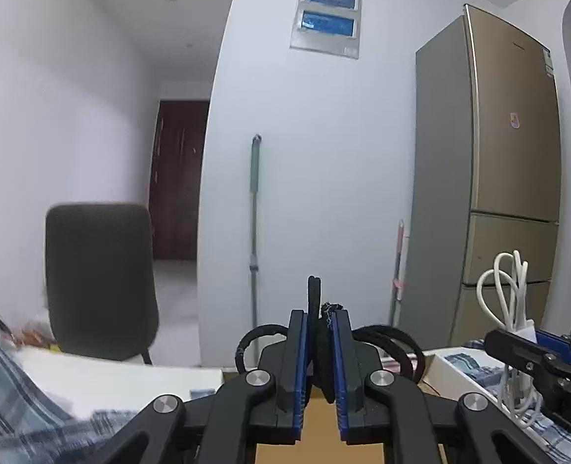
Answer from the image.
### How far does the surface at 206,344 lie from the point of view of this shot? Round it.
4 ft

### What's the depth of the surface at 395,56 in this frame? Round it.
4 ft

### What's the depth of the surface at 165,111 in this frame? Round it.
12 ft

